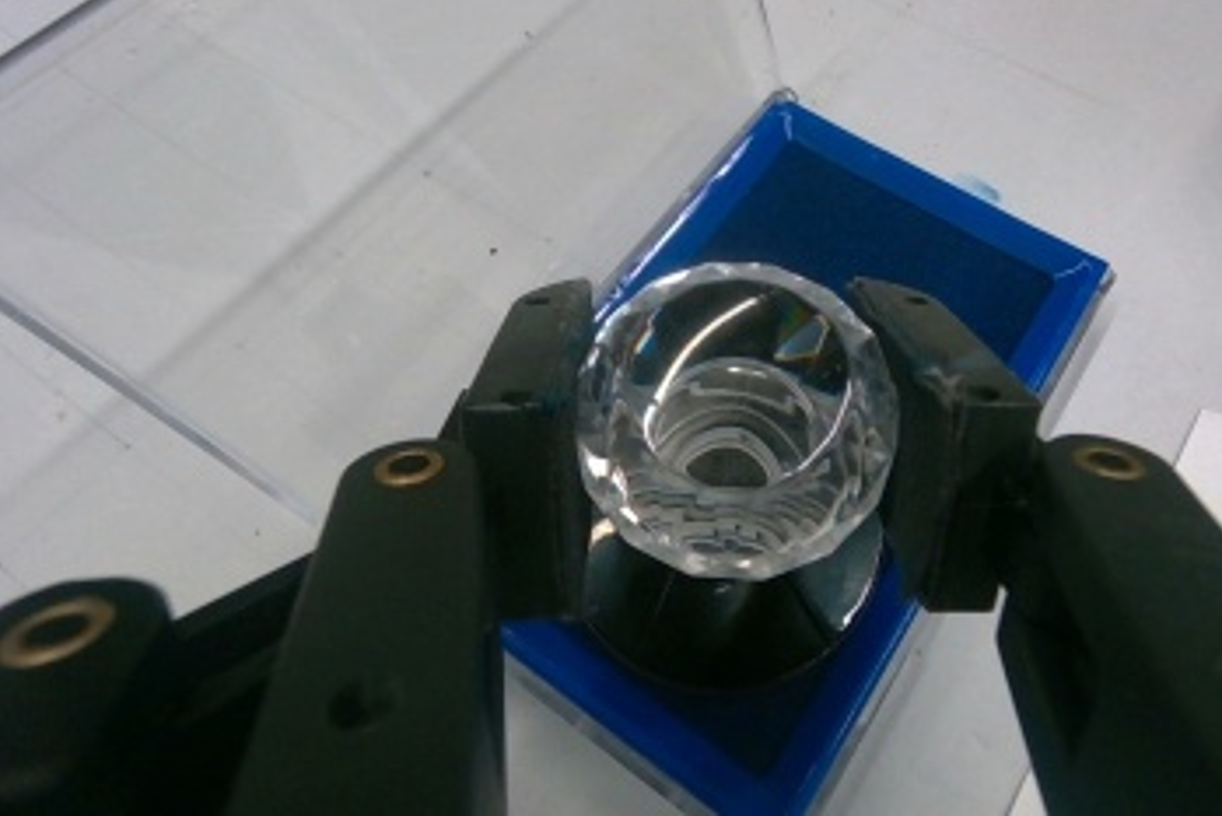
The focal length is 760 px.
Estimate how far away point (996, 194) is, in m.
0.19
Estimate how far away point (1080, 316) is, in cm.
15.5
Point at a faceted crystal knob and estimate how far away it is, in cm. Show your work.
Location: (737, 429)
Endpoints: (737, 267), (737, 576)
Span in the image = 576 − 267 = 309 px
Physical span ≈ 4.0 cm
Distance from the camera = focal length × physical span / span in the image = 760 × 4.0 / 309 = 9.8 cm
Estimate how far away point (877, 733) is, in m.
0.14
